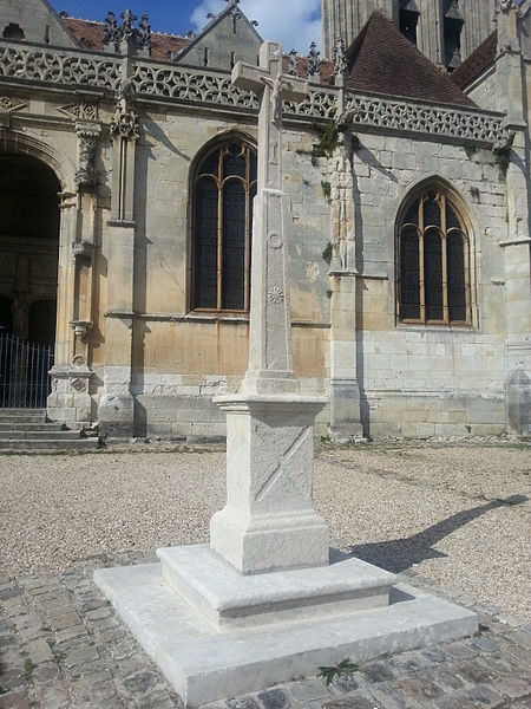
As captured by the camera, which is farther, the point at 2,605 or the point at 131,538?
the point at 131,538

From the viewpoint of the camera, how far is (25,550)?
4531 mm

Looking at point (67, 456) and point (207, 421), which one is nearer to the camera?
point (67, 456)

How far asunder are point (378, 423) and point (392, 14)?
16.8m

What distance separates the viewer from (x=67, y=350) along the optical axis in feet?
39.1

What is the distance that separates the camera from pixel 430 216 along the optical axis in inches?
571

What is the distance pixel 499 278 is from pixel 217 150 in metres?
7.44

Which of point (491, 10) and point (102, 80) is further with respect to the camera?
point (491, 10)

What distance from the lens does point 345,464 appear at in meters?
9.53

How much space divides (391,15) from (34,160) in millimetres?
15584

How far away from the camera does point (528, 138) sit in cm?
1484

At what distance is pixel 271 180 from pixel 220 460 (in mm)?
6827

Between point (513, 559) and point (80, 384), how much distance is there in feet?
30.4

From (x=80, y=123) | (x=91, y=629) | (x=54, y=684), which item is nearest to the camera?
(x=54, y=684)

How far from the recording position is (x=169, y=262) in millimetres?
12539

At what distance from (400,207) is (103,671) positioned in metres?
13.0

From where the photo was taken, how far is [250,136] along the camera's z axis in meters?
13.4

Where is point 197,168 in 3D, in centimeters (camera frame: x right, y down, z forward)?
(-152, -416, 1313)

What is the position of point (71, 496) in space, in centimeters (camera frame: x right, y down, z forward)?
(-219, 161, 663)

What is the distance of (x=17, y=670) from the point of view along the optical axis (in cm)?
263

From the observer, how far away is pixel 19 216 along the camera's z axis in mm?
16766

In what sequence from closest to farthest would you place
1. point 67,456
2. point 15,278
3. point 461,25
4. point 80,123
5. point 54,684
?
point 54,684, point 67,456, point 80,123, point 15,278, point 461,25

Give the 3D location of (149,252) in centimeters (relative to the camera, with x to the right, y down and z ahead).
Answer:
(-246, -216, 1243)
